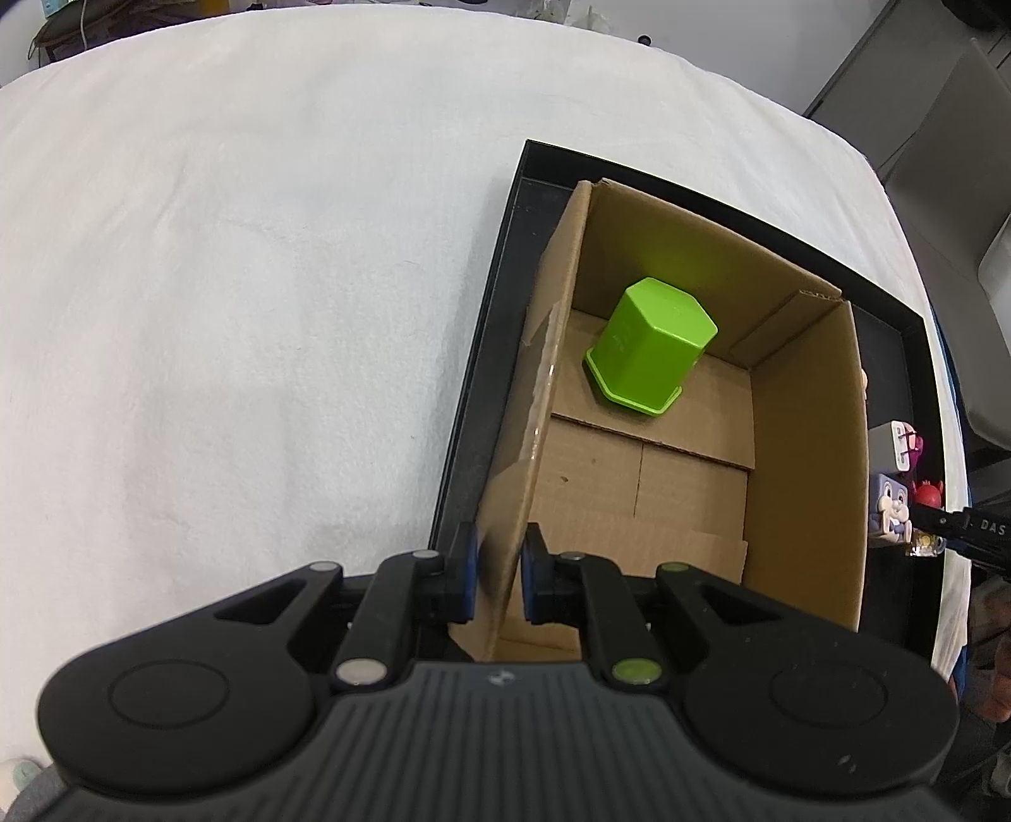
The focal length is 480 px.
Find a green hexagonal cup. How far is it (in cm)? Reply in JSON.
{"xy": [658, 332], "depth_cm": 20.3}
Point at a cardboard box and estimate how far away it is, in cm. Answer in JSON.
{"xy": [745, 484], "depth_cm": 25.1}
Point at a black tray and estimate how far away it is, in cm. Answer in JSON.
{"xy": [900, 386], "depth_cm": 32.5}
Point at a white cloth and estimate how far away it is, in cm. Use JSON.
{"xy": [251, 215], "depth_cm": 26.6}
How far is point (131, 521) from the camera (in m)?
0.196
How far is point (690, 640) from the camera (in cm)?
7.1
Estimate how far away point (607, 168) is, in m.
0.289
